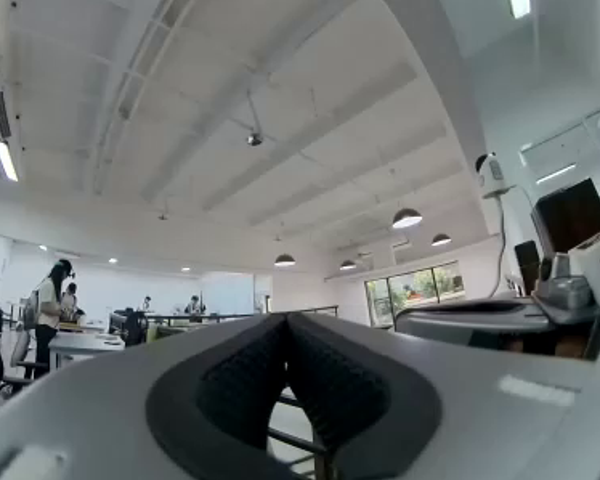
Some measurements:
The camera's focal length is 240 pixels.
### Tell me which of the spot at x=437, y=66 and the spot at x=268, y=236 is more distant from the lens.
The spot at x=268, y=236

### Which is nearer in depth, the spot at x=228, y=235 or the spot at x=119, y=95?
The spot at x=119, y=95

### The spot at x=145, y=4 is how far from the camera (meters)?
1.20 meters

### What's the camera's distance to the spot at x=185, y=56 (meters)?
2.06 meters

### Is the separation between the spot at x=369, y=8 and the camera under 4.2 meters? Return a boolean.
True

